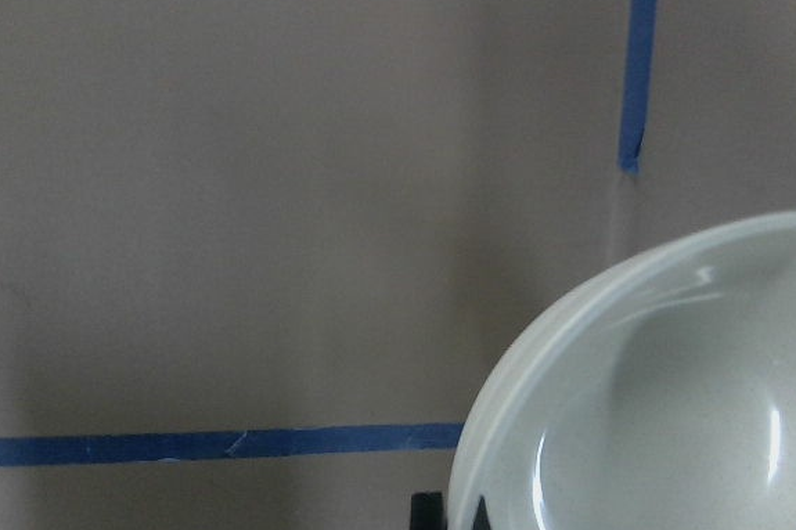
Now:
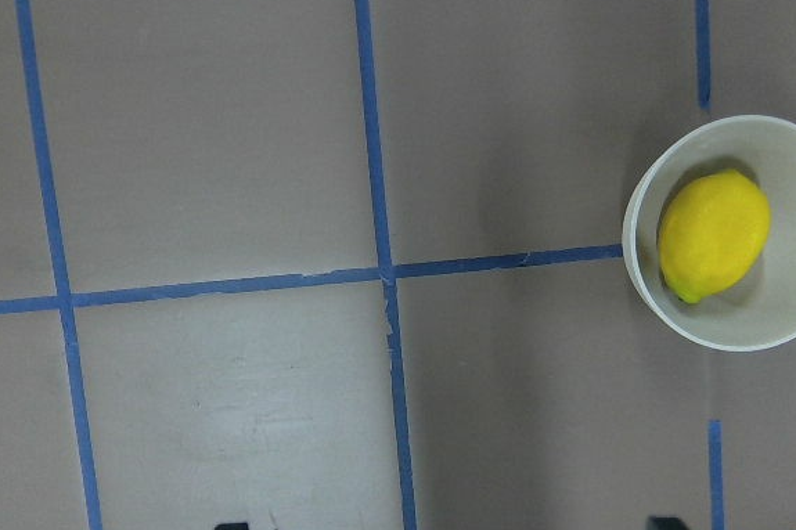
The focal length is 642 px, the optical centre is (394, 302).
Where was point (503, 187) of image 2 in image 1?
[197, 288]
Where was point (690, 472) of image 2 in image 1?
out of view
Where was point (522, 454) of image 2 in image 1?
out of view
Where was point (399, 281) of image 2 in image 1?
out of view
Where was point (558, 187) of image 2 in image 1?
[321, 299]
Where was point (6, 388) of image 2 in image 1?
out of view
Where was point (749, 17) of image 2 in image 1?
out of view
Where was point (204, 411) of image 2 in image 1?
out of view
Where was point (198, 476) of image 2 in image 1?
out of view
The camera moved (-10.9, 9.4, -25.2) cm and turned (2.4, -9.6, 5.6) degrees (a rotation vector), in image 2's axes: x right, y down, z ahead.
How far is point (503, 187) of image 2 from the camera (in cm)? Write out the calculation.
Same point in image 1: (197, 288)
Lens distortion: small
Corrected for the turn = (197, 288) rotated by (-2.4, 9.6, -5.6) degrees = (311, 328)
Parallax in x = 311 - 503 = -192 px
Pixels from centre = 311 - 394 = -83 px
Depth = (focal length * move right - pixels from centre * move ahead) / parallax = (642 * (-10.9) - (-83) * (-25.2)) / (-192) = (-6997.8 - 2091.6) / (-192) = -9089.4 / (-192) = 47.3 cm
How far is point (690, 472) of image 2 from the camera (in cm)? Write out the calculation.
Same point in image 1: out of view, so can't triangulate
Depth: about 50.0 cm
